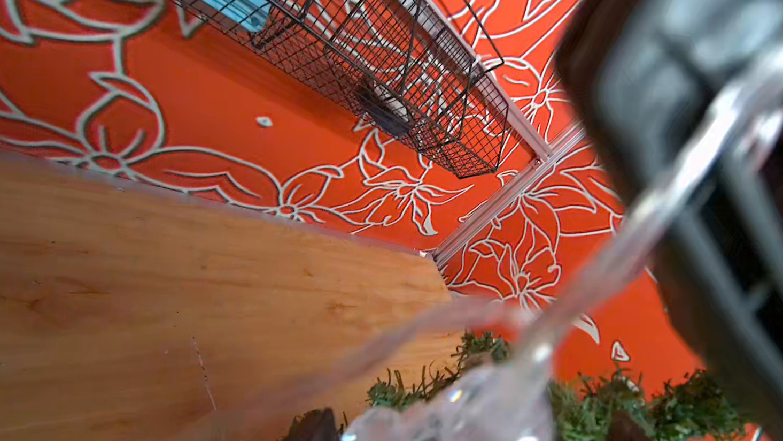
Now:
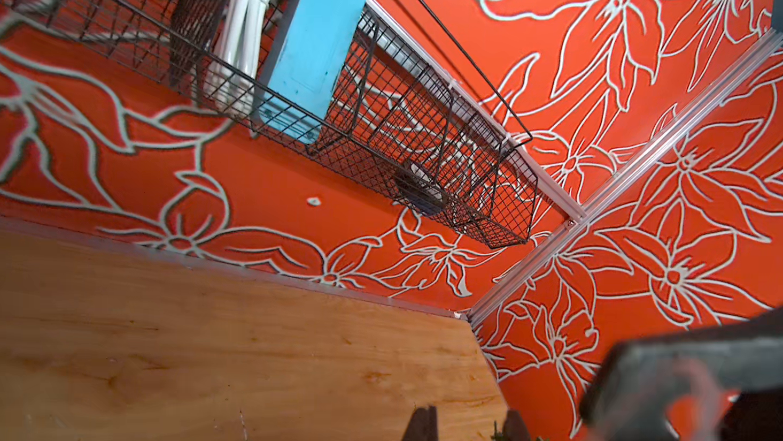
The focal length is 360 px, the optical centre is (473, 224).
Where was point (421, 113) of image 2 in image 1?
[383, 22]
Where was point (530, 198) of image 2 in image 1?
[499, 133]
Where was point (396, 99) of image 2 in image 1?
[354, 3]
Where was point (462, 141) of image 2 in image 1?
[428, 61]
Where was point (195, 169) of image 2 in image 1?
[117, 72]
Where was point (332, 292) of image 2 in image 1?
[290, 225]
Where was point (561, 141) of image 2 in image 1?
[532, 72]
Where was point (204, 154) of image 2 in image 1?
[126, 53]
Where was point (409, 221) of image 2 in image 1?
[371, 151]
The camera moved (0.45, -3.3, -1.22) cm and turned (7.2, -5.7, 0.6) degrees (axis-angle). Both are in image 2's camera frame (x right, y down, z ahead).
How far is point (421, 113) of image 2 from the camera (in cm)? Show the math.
Same point in image 1: (383, 22)
Lens distortion: small, but non-square pixels can throw off triangulation
Estimated depth: about 52.6 cm
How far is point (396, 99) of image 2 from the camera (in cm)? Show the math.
Same point in image 1: (354, 3)
Lens distortion: small, but non-square pixels can throw off triangulation
Estimated depth: about 49.5 cm
